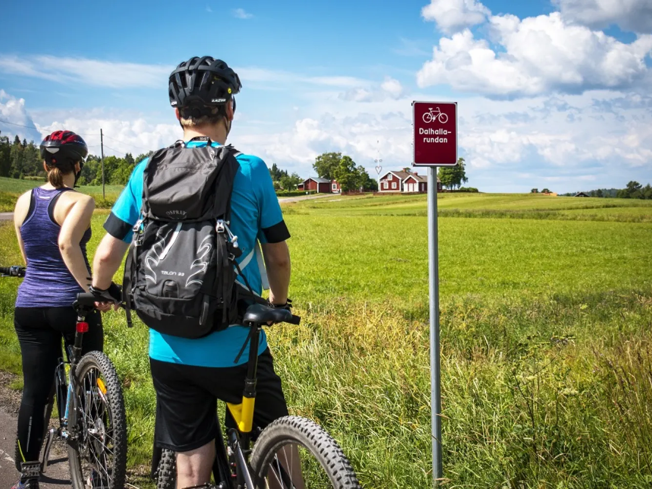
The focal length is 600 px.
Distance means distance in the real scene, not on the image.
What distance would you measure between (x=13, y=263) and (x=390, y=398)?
1489 cm

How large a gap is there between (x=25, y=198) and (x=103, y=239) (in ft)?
4.35

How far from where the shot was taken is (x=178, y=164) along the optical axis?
2183mm

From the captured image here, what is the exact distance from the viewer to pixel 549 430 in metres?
3.61

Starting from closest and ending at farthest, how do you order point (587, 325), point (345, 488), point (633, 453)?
point (345, 488), point (633, 453), point (587, 325)

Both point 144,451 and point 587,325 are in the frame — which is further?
point 587,325

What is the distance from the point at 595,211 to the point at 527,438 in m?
59.8

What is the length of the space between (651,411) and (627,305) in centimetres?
914

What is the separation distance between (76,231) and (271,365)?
166 cm

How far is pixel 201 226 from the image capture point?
2117mm

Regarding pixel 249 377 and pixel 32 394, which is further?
pixel 32 394

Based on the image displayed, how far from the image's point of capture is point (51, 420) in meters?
5.38

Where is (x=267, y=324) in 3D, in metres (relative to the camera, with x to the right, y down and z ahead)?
(-0.22, 0.30, 2.26)

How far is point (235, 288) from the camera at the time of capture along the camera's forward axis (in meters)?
2.18

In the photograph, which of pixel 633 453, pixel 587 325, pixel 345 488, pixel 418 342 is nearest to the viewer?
pixel 345 488

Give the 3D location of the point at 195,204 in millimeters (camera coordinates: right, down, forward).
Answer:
(-454, -139, 2086)

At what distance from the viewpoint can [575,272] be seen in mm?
23101

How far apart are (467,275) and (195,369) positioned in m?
21.1

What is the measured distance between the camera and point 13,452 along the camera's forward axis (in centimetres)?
454

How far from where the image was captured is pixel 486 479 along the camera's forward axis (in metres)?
3.41

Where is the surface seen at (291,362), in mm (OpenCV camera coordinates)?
(-350, 1185, 6068)

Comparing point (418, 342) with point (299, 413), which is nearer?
point (299, 413)

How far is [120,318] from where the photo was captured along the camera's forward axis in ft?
33.2
